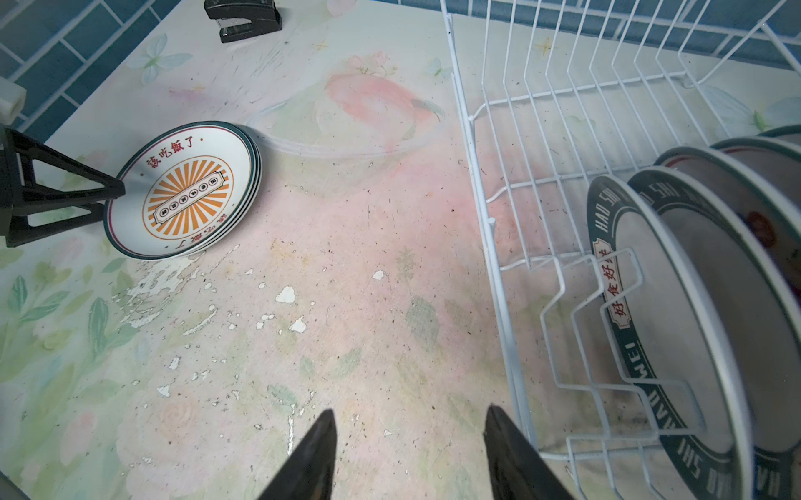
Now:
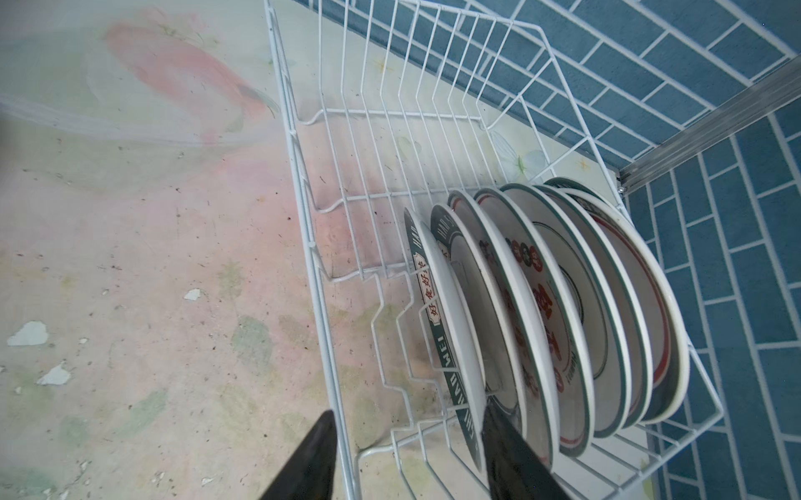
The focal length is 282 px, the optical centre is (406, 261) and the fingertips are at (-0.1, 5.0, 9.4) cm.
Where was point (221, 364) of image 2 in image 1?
[398, 335]
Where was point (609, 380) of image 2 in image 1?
out of view
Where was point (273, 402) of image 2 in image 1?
[440, 378]
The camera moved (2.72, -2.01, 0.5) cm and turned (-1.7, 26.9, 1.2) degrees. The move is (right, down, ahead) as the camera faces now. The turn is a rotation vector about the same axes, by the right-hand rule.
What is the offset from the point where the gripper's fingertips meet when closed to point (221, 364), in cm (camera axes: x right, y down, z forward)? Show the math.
Match in image 1: (398, 335)
Lens distortion: small
Corrected for the turn = (398, 335) rotated by (1.7, -26.9, -1.2) degrees = (255, 337)
Parallax in x = 255 − 221 = 34 px
Pixels from centre = 255 − 406 = -151 px
Depth = (focal length × move right − pixels from centre × move ahead) ÷ parallax = (282 × 2.72 − (-151) × 0.5) ÷ 34 = (767.04 − (-75.5)) ÷ 34 = 842.54 ÷ 34 = 24.8 cm
Right of the camera ≈ -16.4 cm
Down from the camera ≈ 8.4 cm
From the fingertips = (right, down, depth) − fingertips = (-16.4, 8.4, 24.8) − (-0.1, 5.0, 9.4) = (-16.3, 3.4, 15.4) cm
If I closed now, would that point be between the fingertips? no
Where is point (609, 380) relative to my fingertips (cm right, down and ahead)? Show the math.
Match in image 1: out of view, so can't triangulate
Estimated depth ≈ 16.9 cm
Right of the camera ≈ 12.1 cm
Down from the camera ≈ 6.6 cm
From the fingertips = (right, down, depth) − fingertips = (12.1, 6.6, 16.9) − (-0.1, 5.0, 9.4) = (12.2, 1.6, 7.5) cm
If I closed now, would that point be between the fingertips? no
